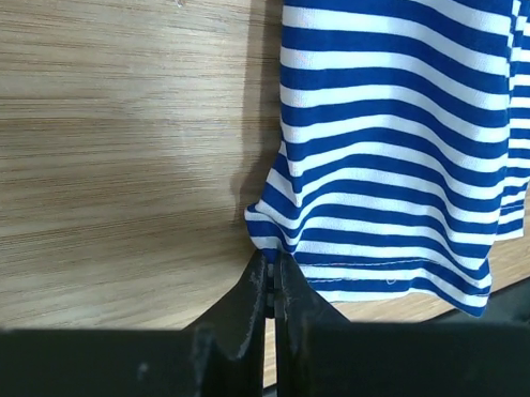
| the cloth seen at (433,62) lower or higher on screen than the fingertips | higher |
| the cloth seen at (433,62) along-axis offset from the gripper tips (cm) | 2.7 |
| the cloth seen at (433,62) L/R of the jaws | right |
